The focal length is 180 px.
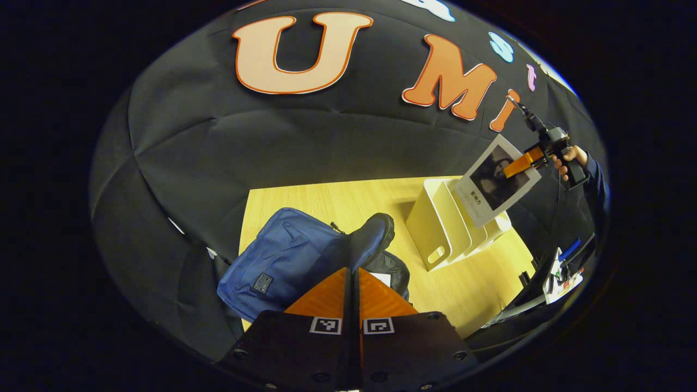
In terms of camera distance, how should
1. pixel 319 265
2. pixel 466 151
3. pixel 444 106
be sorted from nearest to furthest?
pixel 319 265 < pixel 444 106 < pixel 466 151

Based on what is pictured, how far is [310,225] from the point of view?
0.408 m

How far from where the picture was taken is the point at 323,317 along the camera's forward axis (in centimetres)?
6.7

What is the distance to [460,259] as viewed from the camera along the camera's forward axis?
467 millimetres

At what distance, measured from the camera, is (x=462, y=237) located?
0.408 metres

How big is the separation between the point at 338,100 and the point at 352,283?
462mm

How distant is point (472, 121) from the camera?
48.2 cm

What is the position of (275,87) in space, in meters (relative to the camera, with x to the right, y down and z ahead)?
(-0.179, -0.318, 0.314)

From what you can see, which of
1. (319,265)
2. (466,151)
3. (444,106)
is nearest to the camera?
(319,265)

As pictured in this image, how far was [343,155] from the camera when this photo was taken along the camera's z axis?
571mm

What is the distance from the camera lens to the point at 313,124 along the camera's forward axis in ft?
1.463

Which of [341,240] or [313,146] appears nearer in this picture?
[341,240]

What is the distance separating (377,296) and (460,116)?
68.2cm

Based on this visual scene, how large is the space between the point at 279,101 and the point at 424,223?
552mm

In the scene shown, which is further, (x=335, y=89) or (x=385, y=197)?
(x=385, y=197)

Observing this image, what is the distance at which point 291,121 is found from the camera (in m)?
0.419

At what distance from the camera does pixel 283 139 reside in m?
0.463

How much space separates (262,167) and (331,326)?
0.581 m

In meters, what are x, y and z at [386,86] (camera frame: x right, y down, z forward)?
(0.101, -0.345, 0.356)

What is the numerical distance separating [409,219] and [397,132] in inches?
13.10

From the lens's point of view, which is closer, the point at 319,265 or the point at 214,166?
the point at 319,265

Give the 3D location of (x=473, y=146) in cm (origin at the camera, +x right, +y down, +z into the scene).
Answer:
(58.9, -29.3, 62.5)

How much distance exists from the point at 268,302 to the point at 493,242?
0.735 meters
